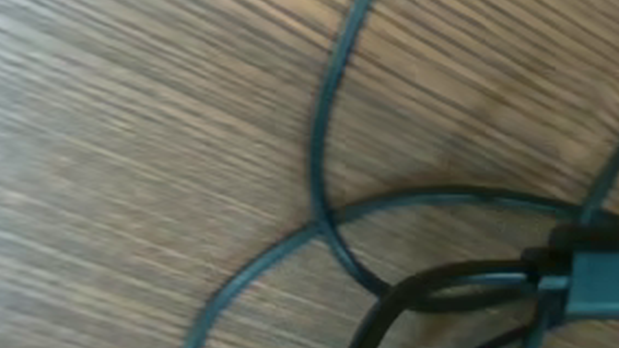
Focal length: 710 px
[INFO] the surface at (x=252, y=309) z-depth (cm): 16.1
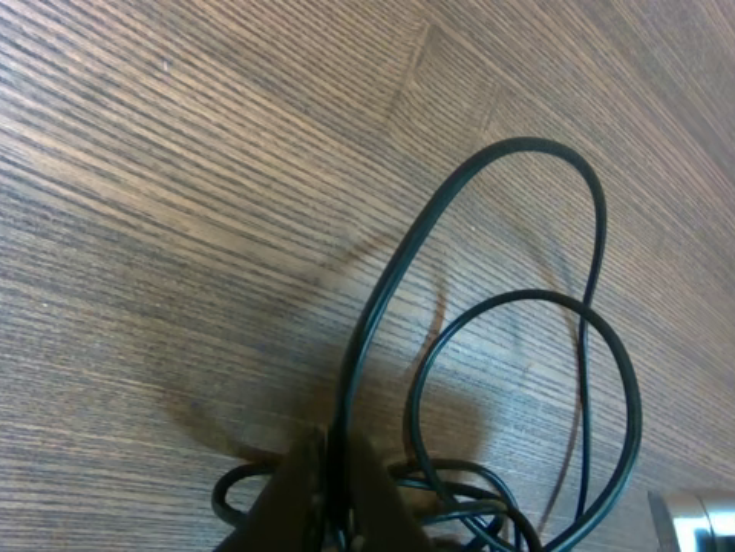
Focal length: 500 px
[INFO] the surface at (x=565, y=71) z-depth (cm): 20.4
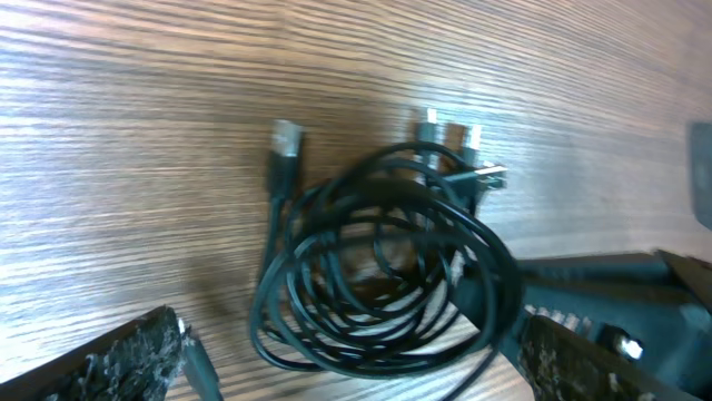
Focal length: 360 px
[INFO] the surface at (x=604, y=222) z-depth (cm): 29.8
